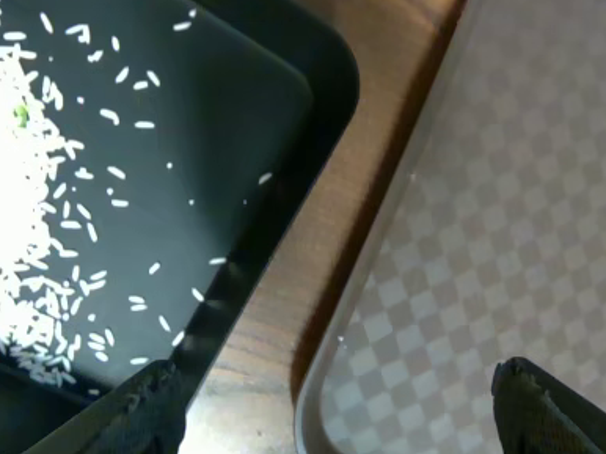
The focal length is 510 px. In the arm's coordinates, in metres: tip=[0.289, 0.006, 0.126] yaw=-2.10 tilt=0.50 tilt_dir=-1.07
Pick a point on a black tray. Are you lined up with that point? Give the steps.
Black tray: pixel (248, 109)
Going straight down, the gripper lands at: (261, 290)
Error right in the picture ≈ -0.001 m
Error up in the picture ≈ 0.071 m
Picture right, in the arm's axes = (cos(yaw), sin(yaw)) = (cos(-2.10), sin(-2.10)) = (-0.505, -0.863)
Picture up, in the arm's axes = (-sin(yaw), cos(yaw)) = (0.863, -0.505)
Move = error right × picture right + error up × picture up = -0.001 × (-0.505, -0.863) + 0.071 × (0.863, -0.505) = (0.062, -0.035) m
Goal = tip + move = (0.289, 0.006) + (0.062, -0.035) = (0.351, -0.029) m
Length of the move = √(0.062² + (-0.035)²) = 0.071 m
Lined up (within 0.02 m)? 0.071 ≥ 0.02, so no
